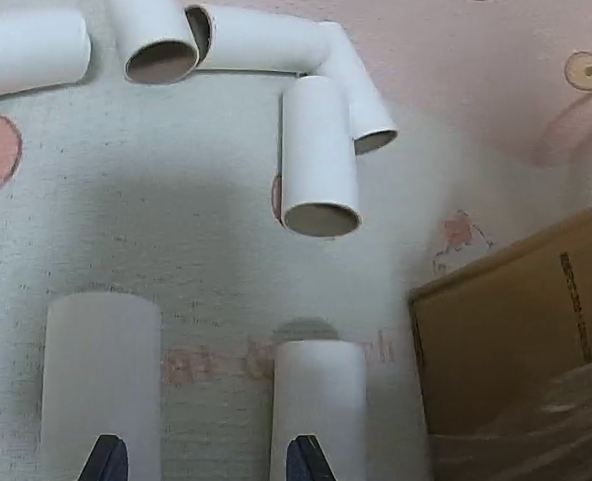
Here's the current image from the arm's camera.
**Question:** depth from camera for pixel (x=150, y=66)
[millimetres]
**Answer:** It's 241 millimetres away.

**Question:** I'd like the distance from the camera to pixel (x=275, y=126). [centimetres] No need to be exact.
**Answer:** It's about 30 centimetres away.

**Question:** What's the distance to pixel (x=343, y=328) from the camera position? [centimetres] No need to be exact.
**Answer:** Pixel (x=343, y=328) sits about 26 centimetres away.

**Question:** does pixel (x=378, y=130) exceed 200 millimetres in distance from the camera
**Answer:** Yes.

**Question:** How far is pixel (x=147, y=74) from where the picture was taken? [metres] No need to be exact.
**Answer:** About 0.24 metres from the camera.

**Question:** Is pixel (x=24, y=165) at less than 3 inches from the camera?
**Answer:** No.

